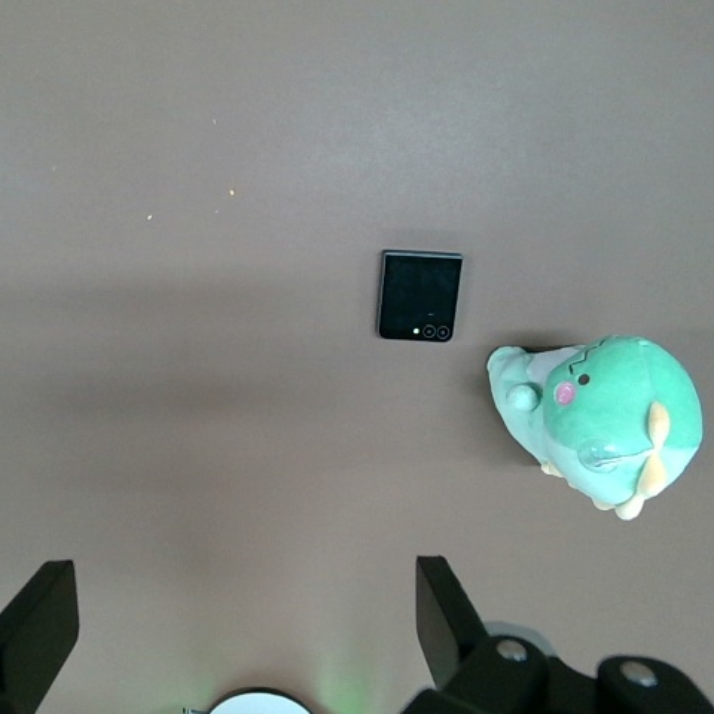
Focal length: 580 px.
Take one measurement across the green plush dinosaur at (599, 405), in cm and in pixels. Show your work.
Real size ≈ 13.5 cm
Endpoints: (547, 353), (673, 479)
Size in the image = √((673 − 547)² + (479 − 353)²) = 178 px
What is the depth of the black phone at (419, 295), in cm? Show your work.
Real size ≈ 8.3 cm
Endpoints: (416, 340), (422, 251)
Size in the image = √((422 − 416)² + (340 − 251)²) = 89 px
Depth = focal length × real size ÷ size in the image = 580 × 8.3 ÷ 89 = 54.1 cm
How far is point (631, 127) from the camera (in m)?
0.50
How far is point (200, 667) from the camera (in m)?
0.67
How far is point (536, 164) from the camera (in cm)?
51.0
